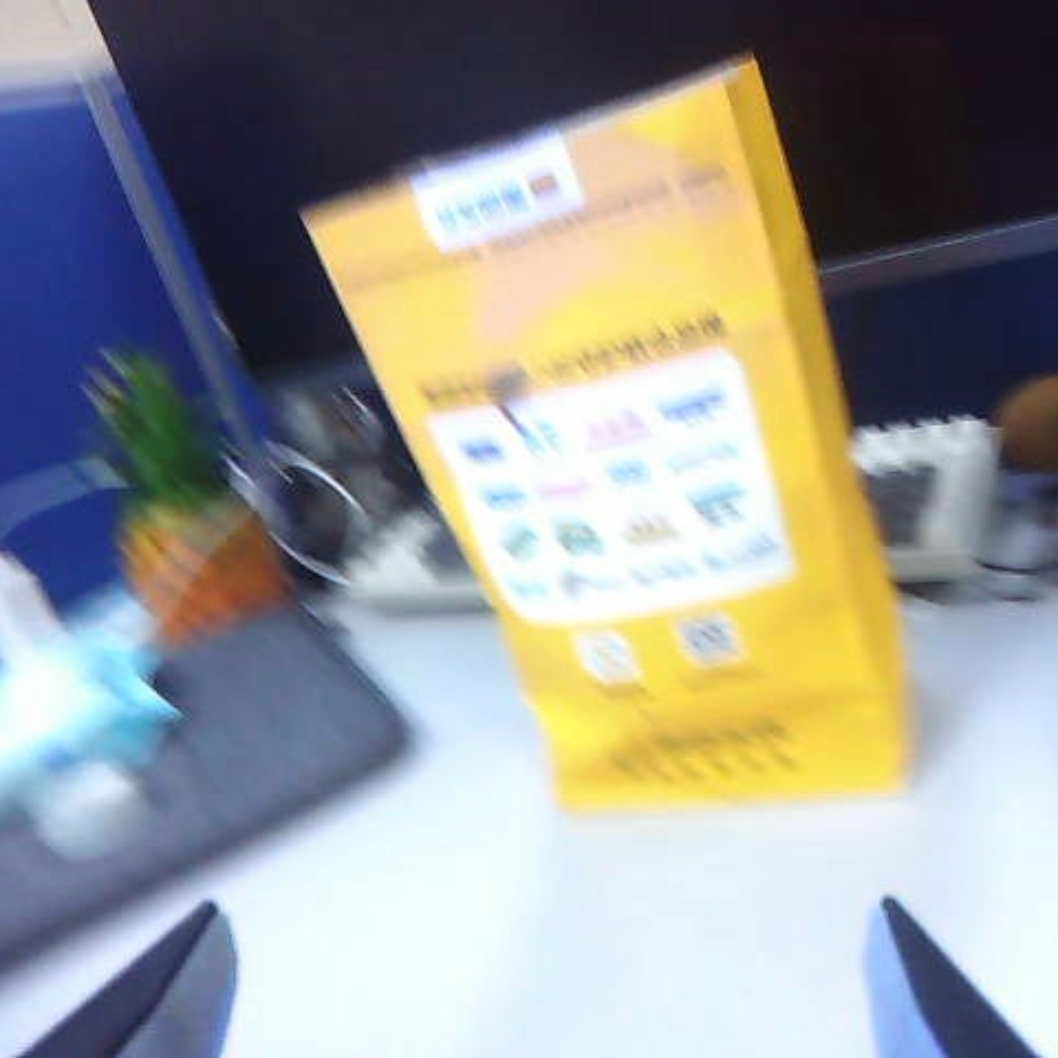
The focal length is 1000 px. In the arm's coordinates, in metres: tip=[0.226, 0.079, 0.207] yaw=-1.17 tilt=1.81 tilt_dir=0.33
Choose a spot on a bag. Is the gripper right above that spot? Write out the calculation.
Bag: at (580, 298)
Going straight down, the gripper lands: below the image
Gap right in the image ≈ -0.006 m
Gap up in the image ≈ 0.251 m
Image right, in the arm's axes = (cos(yaw), sin(yaw)) = (cos(-1.17), sin(-1.17)) = (0.390, -0.921)
Image up, in the arm's axes = (-sin(yaw), cos(yaw)) = (0.921, 0.390)
Move = gap right * image right + gap up * image up = -0.006 * (0.390, -0.921) + 0.251 * (0.921, 0.390) = (0.229, 0.103) m
New position = tip + move = (0.226, 0.079) + (0.229, 0.103) = (0.455, 0.182) m
Distance to move = sqrt(0.229^2 + 0.103^2) = 0.251 m
Lined up (within 0.02 m)? 0.251 >= 0.02, so no
